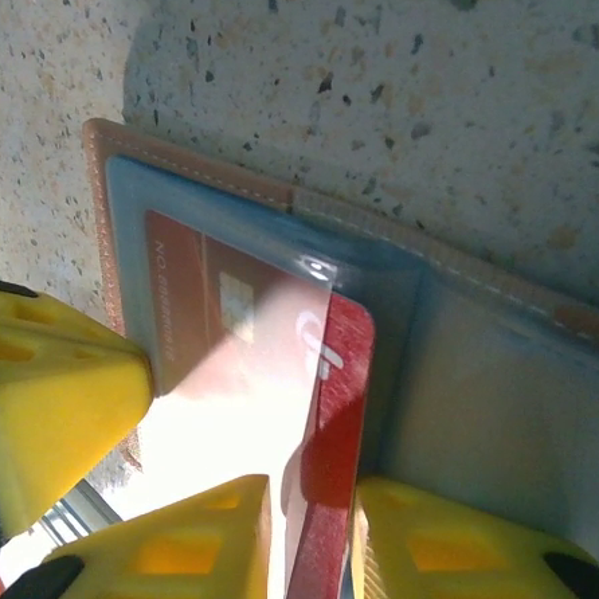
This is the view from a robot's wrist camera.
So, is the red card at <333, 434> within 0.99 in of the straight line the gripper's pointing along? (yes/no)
Yes.

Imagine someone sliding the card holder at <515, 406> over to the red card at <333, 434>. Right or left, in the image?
left

